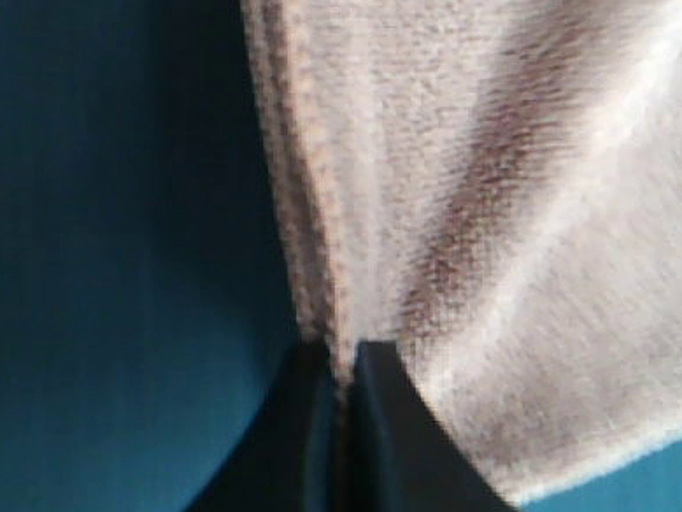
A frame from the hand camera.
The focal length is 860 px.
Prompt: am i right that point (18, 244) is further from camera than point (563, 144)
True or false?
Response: false

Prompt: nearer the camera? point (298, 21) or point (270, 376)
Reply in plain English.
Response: Point (298, 21) is closer.

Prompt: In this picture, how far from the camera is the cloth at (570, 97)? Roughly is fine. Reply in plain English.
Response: Roughly 14 centimetres from the viewpoint.

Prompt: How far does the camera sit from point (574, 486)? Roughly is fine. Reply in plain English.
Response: I'd estimate 17 centimetres.

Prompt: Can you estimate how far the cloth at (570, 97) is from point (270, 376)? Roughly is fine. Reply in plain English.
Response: 7 centimetres or so.

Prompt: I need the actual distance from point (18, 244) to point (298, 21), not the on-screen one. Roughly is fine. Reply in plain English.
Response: That's roughly 5 centimetres.

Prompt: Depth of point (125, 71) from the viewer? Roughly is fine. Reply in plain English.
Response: 11 centimetres or so.

